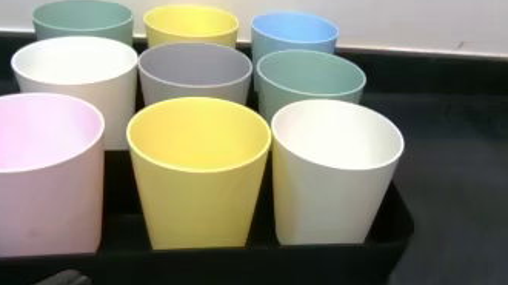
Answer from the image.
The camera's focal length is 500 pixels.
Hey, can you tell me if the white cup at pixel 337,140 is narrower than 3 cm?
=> no
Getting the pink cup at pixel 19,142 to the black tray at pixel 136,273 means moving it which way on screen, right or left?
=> right
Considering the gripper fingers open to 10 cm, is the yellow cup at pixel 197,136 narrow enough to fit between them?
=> yes
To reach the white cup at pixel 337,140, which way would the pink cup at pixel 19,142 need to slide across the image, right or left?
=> right
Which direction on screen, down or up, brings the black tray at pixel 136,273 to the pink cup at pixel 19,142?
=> up
